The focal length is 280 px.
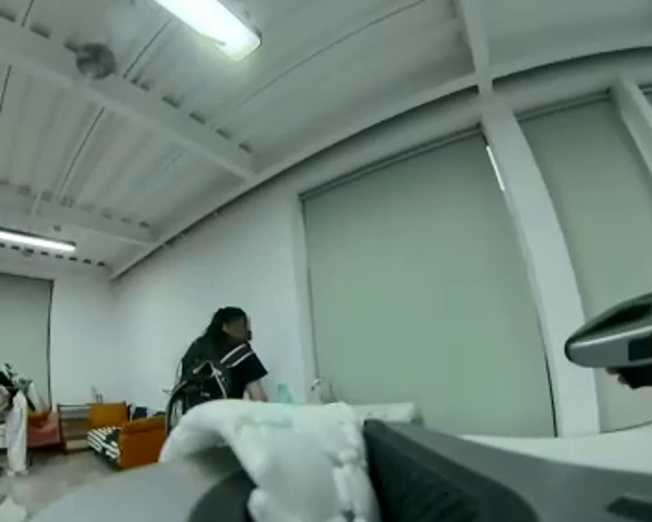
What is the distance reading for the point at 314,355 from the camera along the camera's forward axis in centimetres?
206.3

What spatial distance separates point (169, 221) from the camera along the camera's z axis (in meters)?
3.141

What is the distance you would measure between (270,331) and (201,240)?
146.7cm

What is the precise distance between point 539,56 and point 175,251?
153.74 inches

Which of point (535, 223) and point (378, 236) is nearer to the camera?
point (535, 223)

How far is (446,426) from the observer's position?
57.16 inches

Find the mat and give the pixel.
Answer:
[305,506]

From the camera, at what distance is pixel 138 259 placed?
358.7cm

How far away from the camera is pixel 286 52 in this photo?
58.56 inches

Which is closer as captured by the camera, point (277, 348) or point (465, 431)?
point (465, 431)

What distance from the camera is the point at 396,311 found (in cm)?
180.9

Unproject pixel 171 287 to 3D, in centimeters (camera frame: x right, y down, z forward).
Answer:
(-185.5, 29.0, 318.4)

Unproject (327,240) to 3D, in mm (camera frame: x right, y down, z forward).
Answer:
(13, -165, 2248)

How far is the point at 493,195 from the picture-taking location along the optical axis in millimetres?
1611

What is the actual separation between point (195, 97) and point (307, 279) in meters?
1.555

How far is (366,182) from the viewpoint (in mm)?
2165

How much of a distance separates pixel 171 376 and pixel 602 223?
411.6 centimetres

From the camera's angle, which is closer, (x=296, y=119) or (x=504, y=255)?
(x=504, y=255)
